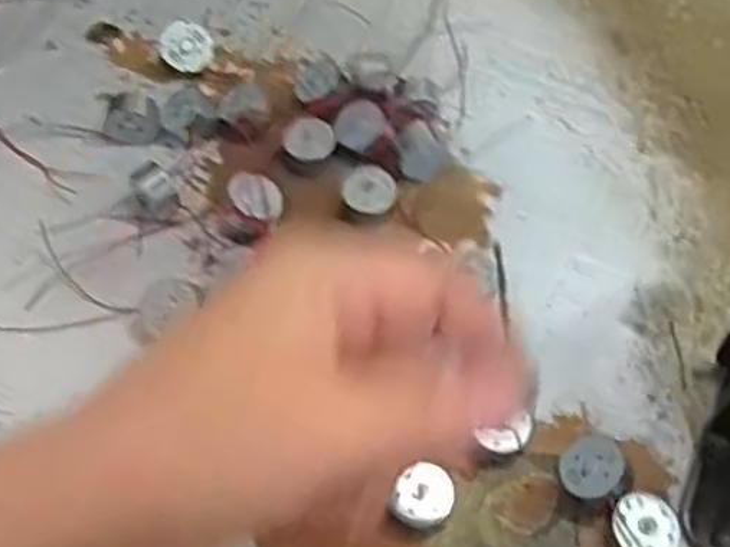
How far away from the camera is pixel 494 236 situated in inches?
15.22

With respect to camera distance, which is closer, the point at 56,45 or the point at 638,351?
the point at 638,351

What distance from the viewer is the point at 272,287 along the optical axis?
22.1 centimetres

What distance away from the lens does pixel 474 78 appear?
431 mm

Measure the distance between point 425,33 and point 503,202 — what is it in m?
0.107

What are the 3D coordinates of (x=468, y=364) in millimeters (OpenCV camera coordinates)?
(27, 23, 228)

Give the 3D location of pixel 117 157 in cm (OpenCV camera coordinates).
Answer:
(-11.4, -5.3, 41.5)

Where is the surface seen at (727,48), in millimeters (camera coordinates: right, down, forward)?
(184, -114, 441)

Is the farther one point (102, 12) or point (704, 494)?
point (102, 12)

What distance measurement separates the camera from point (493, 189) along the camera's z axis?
1.308ft

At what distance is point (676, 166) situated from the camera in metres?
0.404

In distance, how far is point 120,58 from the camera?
0.453m

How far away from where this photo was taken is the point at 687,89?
0.428m

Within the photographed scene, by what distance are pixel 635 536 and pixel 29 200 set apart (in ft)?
0.932

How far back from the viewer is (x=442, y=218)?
389 millimetres

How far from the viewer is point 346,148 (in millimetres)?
405

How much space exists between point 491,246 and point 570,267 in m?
0.035

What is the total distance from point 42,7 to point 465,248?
26.1cm

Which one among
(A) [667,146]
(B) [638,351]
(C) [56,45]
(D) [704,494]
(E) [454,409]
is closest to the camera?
(E) [454,409]

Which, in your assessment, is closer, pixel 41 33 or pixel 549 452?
pixel 549 452

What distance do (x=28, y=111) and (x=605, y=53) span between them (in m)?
0.283

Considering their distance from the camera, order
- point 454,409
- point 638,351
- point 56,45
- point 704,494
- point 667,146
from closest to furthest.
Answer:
point 454,409 < point 704,494 < point 638,351 < point 667,146 < point 56,45

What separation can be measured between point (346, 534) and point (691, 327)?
161 millimetres
